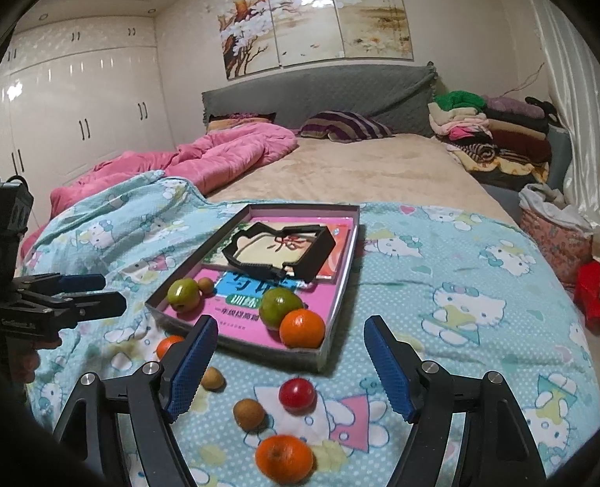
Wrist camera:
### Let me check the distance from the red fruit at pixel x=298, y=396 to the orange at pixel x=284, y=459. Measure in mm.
53 mm

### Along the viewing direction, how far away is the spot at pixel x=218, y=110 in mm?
2017 mm

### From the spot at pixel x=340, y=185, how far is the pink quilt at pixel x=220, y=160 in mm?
446 mm

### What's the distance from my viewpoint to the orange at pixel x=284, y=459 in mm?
110 mm

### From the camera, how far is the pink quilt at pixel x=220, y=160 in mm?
788 mm

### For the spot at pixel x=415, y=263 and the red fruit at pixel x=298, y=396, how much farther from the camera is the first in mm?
147 mm

